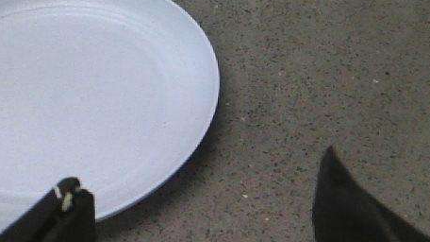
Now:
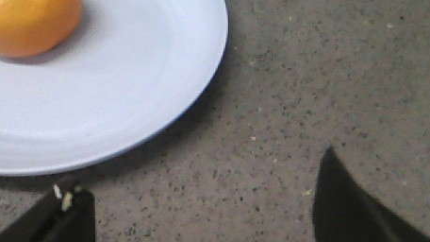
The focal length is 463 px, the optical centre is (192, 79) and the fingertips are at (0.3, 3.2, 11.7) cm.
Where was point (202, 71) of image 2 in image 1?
[195, 129]
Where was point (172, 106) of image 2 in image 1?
[165, 164]
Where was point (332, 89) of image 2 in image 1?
[321, 145]
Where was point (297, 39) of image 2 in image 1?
[287, 94]
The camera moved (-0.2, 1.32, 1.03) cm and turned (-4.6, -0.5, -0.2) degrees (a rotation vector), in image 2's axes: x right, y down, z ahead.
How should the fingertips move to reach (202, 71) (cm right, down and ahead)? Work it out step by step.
Match in image 1: (195, 129)
Lens distortion: small
Corrected for the turn = (195, 129) rotated by (4.6, 0.5, 0.2) degrees = (199, 92)
Shift in y = 92 - 71 = 21 px
Pixels from centre = 92 - 79 = 13 px
Depth = (focal length * move down - pixels from centre * move ahead) / shift = (463 * 1.32 - 13 * 1.03) / 21 = (611.16 - 13.39) / 21 = 597.77 / 21 = 28.5 cm
Right of the camera = (x - centre x) * depth / focal length = (202 - 192) * 28.5 / 463 = 0.6 cm
Down from the camera = (y - centre y) * depth / focal length = (71 - 79) * 28.5 / 463 = -0.5 cm
Offset = (right, down, depth) - fingertips = (0.6, -0.5, 28.5) - (0.3, 3.2, 11.7) = (0.3, -3.7, 16.8) cm
If I closed now, would that point be between the fingertips? no
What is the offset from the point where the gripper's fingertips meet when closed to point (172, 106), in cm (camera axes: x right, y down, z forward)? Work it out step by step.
Match in image 1: (165, 164)
Lens distortion: small
Corrected for the turn = (165, 164) rotated by (4.6, 0.5, 0.2) degrees = (169, 126)
Shift in y = 126 - 106 = 20 px
Pixels from centre = 126 - 79 = 47 px
Depth = (focal length * move down - pixels from centre * move ahead) / shift = (463 * 1.32 - 47 * 1.03) / 20 = (611.16 - 48.41) / 20 = 562.75 / 20 = 28.1 cm
Right of the camera = (x - centre x) * depth / focal length = (172 - 192) * 28.1 / 463 = -1.2 cm
Down from the camera = (y - centre y) * depth / focal length = (106 - 79) * 28.1 / 463 = 1.6 cm
Offset = (right, down, depth) - fingertips = (-1.2, 1.6, 28.1) - (0.3, 3.2, 11.7) = (-1.5, -1.6, 16.4) cm
If I closed now, would that point be between the fingertips? no
